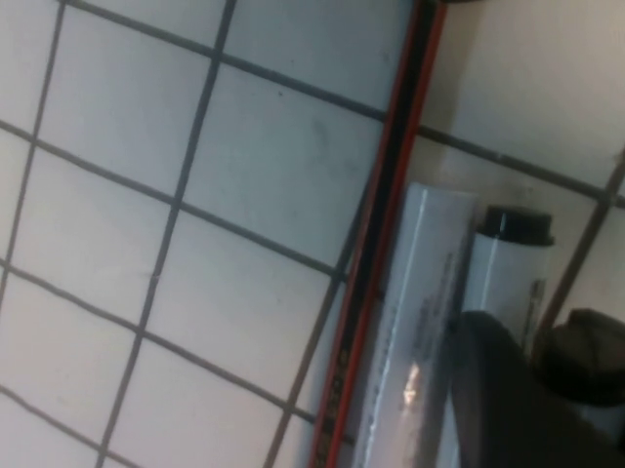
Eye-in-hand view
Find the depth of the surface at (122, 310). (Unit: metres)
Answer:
around 0.179 m
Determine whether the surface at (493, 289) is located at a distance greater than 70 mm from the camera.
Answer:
yes
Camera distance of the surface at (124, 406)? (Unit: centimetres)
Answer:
around 18.4 cm
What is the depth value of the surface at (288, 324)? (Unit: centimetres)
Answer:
around 16.0 cm
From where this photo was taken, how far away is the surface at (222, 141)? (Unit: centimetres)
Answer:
around 15.9 cm
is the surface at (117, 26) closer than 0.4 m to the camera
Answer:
yes
